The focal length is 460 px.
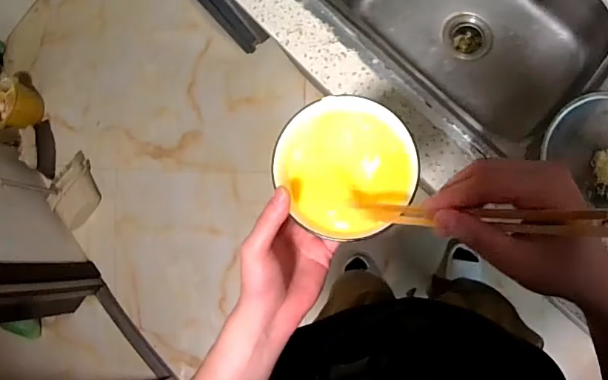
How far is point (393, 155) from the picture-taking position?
1.200 ft

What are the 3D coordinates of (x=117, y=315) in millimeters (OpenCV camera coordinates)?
(-755, 519, 1676)

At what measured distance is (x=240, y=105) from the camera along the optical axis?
1655mm

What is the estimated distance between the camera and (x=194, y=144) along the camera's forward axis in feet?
5.39

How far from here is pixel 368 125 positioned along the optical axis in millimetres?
372

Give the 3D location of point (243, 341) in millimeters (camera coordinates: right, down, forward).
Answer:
(-58, 136, 392)

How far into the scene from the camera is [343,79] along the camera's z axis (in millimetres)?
760

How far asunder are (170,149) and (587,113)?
4.579 ft

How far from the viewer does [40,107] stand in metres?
1.78

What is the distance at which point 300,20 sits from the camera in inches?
31.21

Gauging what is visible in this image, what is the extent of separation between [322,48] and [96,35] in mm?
1529

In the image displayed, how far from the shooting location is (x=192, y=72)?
166.5 centimetres

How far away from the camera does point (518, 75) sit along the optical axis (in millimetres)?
865

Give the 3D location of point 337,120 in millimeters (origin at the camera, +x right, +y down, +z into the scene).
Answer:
(28, -59, 381)
